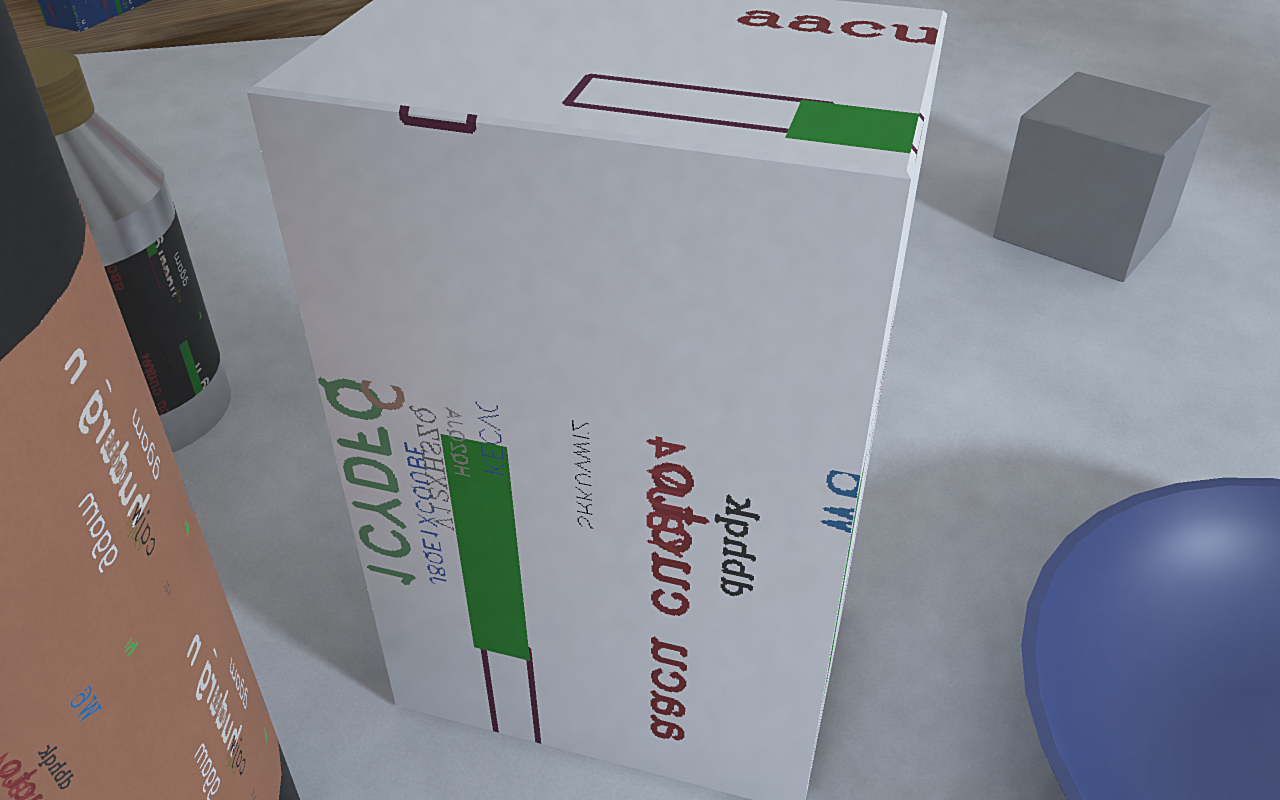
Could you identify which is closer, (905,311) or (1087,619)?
(1087,619)

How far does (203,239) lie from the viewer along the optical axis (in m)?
0.437

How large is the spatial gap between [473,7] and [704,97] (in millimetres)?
55

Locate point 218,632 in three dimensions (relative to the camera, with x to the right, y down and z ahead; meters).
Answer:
(-0.068, 0.037, 0.175)

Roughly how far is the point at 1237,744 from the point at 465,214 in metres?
0.215

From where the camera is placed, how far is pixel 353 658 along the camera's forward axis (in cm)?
27.6

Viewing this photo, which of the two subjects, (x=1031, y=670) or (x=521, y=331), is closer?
(x=521, y=331)

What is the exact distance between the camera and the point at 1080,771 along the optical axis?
0.757 ft

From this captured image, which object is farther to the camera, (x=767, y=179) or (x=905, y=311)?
(x=905, y=311)

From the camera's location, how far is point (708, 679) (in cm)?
22.2

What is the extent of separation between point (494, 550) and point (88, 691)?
0.087m

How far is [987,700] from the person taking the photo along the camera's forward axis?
0.873 feet

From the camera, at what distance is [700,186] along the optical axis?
0.502ft

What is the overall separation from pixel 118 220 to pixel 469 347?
0.521 ft

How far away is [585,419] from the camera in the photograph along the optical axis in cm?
18.7

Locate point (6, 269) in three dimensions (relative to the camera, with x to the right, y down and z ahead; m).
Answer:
(-0.068, -0.014, 0.116)

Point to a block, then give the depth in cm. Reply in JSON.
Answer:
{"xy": [1099, 173], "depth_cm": 39.4}

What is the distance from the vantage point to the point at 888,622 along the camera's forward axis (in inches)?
11.21
